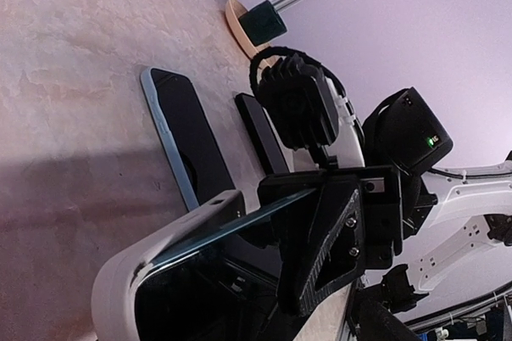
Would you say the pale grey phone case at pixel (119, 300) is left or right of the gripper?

Left

